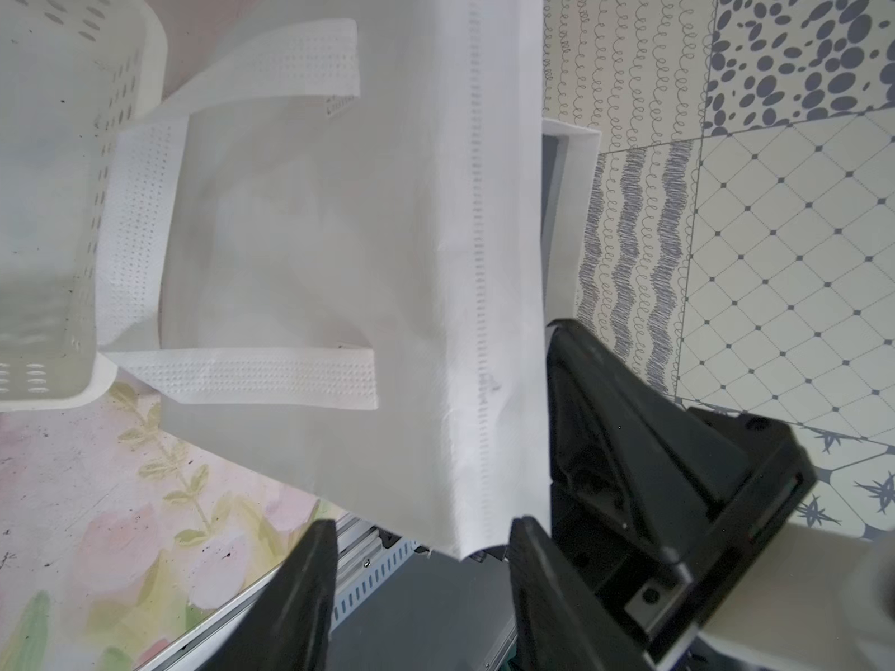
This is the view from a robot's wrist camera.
How far forward until the jaws are level with the white perforated basket @ (x=22, y=80)? I need it in cm.
=> about 20.6 cm
Shift needed to aim at the white perforated basket @ (x=22, y=80), excluding any forward motion? I need it in cm.
=> left: 24.5 cm and up: 11.0 cm
